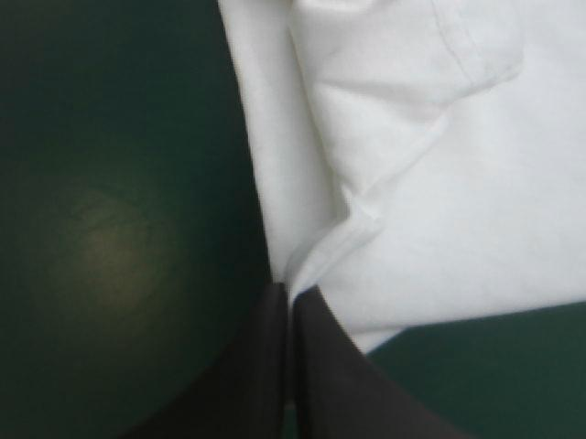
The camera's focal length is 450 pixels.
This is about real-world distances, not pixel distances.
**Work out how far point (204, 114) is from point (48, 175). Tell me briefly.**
Straight-line distance, point (204, 114) to point (48, 175): 0.062 m.

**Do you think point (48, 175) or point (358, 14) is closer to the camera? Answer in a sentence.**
Looking at point (48, 175) and point (358, 14), the camera sits closer to point (358, 14).

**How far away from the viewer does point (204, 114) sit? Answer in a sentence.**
The distance from the camera to point (204, 114) comes out to 0.165 m.

